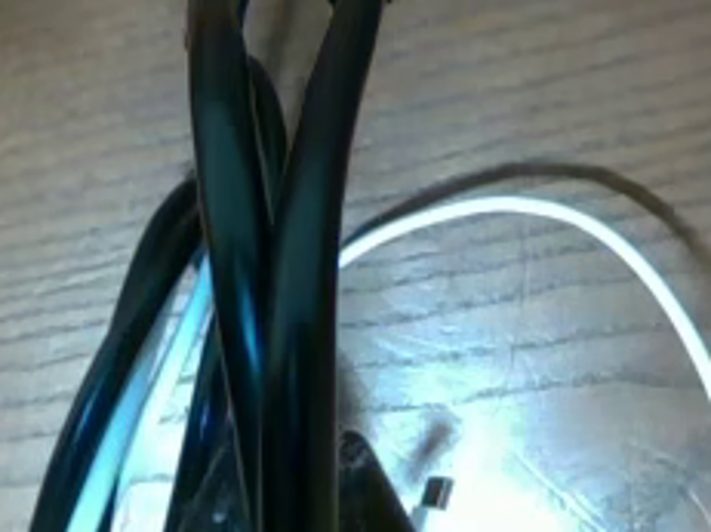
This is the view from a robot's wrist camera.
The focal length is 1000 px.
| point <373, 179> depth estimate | 20.9 cm |
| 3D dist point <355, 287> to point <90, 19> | 8.0 cm |
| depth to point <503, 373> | 21.8 cm |
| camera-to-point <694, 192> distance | 20.5 cm |
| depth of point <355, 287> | 21.5 cm |
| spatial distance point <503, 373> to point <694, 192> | 5.4 cm |
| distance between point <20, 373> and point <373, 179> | 9.3 cm |
